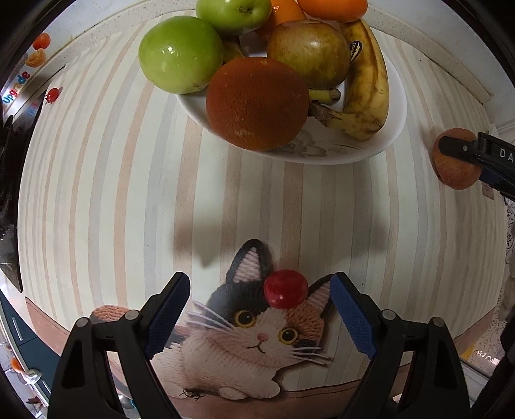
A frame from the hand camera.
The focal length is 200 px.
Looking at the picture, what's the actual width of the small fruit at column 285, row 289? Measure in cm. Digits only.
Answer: 3.0
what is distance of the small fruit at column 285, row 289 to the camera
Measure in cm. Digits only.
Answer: 12.3
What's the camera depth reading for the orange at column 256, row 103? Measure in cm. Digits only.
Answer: 7.5
